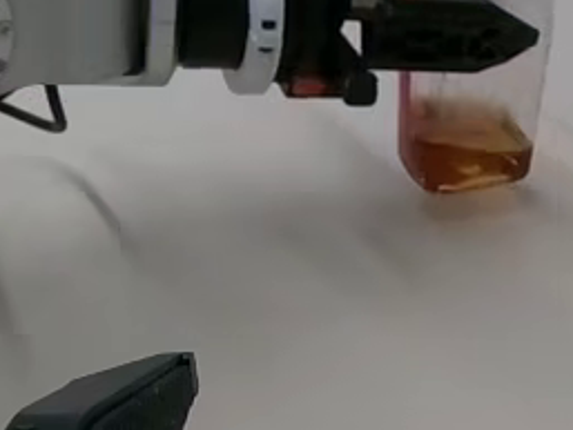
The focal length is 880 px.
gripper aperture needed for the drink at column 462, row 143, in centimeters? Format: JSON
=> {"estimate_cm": 6.2}
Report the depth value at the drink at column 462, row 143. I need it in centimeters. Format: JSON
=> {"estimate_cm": 39.4}
